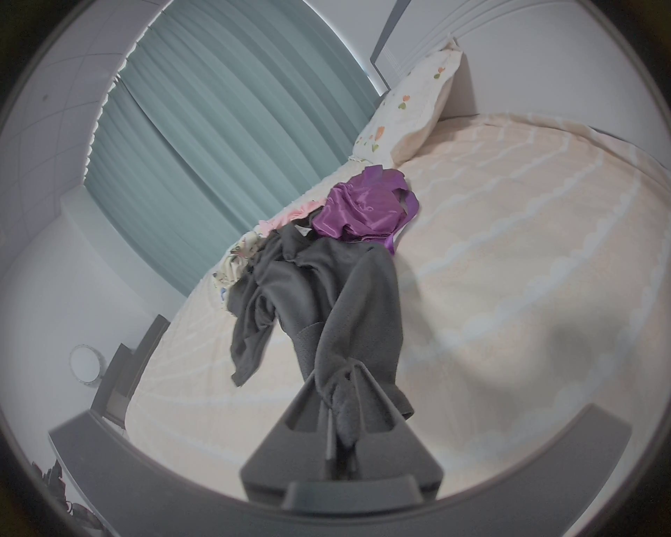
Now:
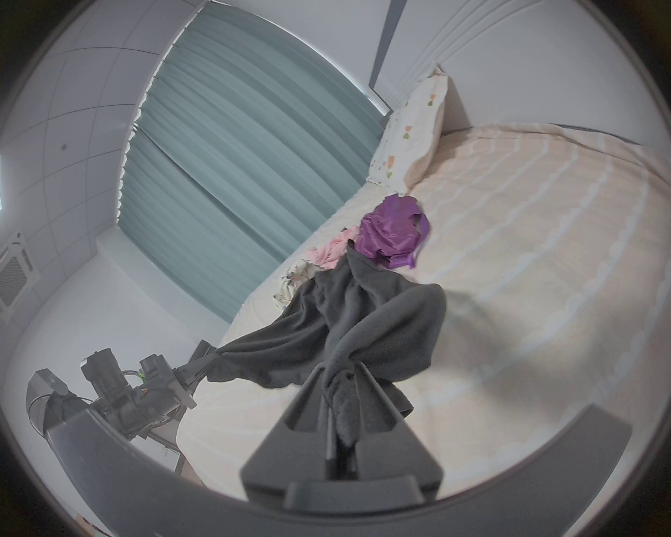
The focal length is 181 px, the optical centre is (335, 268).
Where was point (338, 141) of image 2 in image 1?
[326, 115]
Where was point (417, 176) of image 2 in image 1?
[407, 153]
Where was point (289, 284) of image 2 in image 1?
[233, 261]
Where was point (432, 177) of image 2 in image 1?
[425, 156]
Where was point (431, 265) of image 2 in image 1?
[418, 255]
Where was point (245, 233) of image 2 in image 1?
[211, 201]
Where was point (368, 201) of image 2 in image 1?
[346, 177]
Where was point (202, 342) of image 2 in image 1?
[159, 317]
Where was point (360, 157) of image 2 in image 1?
[347, 138]
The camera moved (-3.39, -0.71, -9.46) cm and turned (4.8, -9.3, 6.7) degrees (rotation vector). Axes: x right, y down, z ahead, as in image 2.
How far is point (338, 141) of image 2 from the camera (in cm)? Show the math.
Same point in image 1: (326, 115)
Lens distortion: too large to triangulate
Estimated depth ≈ 127.1 cm
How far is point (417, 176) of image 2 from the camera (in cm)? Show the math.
Same point in image 1: (407, 153)
Lens distortion: too large to triangulate
Estimated depth ≈ 48.5 cm
